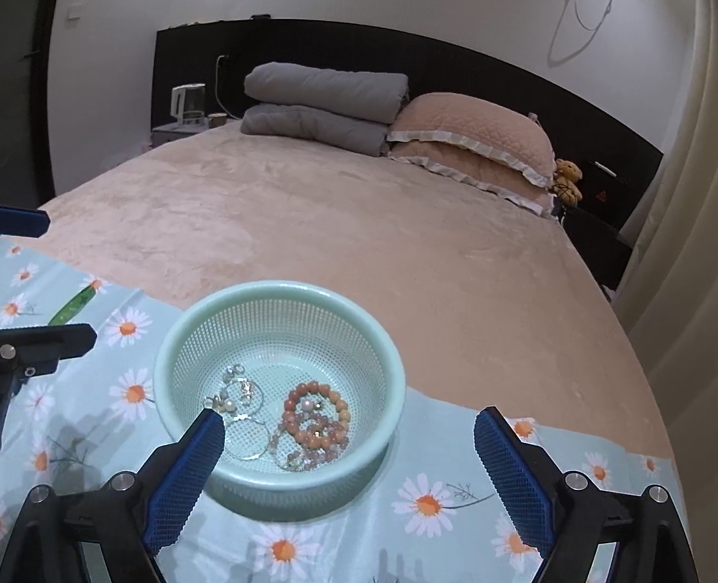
Operator: what depth is the surface at x=460, y=100 at
Round it. Answer in a sentence.
Robot: The depth is 1.17 meters.
Operator: Depth-wise, which is further back, the surface at x=316, y=552 or the surface at x=629, y=287? Answer in a sentence.
Robot: I think the surface at x=629, y=287.
Operator: Depth ordering question: the surface at x=474, y=98 in front of the surface at x=383, y=570 relative to the camera? Write 1 for yes and 0 for no.
Robot: 0
